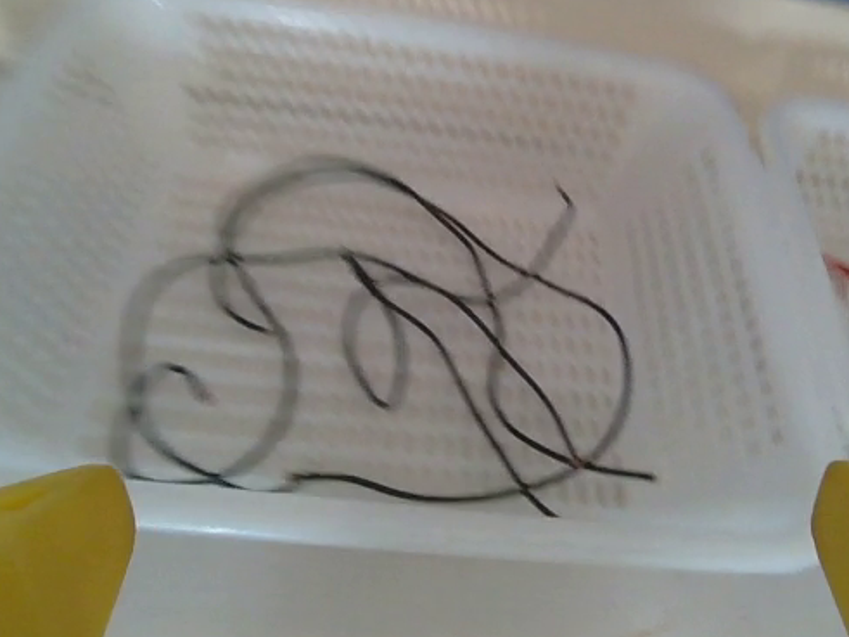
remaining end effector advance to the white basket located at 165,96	30.1 cm
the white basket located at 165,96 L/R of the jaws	Left
